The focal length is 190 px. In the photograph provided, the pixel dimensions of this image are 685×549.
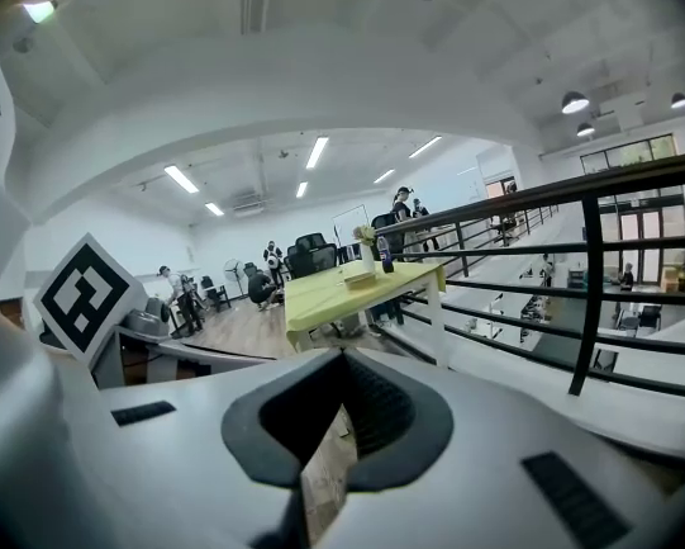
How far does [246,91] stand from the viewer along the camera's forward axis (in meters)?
1.10

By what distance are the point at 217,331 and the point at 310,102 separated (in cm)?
404.3

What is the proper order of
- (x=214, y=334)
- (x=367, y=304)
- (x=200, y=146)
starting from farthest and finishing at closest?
(x=214, y=334)
(x=200, y=146)
(x=367, y=304)

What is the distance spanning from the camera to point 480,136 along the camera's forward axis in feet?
7.76

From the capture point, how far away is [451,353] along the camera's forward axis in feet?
3.86

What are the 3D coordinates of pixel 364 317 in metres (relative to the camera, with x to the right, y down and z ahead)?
(0.252, 0.508, 2.229)

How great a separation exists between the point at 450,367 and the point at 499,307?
95.88 inches

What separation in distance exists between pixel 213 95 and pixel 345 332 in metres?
2.65

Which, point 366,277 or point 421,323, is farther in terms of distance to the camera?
point 421,323

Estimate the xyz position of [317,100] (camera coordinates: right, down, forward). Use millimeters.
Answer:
(-235, -1570, 1334)

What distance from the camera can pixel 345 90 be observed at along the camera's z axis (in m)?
1.37

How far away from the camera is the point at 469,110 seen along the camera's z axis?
1947 mm

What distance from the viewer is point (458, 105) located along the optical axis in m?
1.86

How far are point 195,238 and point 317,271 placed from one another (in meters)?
5.30

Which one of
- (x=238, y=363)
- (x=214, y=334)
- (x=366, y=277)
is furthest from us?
(x=214, y=334)

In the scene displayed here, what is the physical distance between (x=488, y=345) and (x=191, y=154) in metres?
4.80

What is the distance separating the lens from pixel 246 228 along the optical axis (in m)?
5.27

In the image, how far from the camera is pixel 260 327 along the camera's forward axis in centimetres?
306.0

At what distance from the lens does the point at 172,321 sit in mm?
3565

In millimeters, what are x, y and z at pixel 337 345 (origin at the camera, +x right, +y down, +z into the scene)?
(-49, 693, 1824)

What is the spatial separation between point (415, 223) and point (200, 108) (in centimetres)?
194.0

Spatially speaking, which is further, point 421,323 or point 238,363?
point 421,323

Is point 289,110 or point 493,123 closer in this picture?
point 289,110
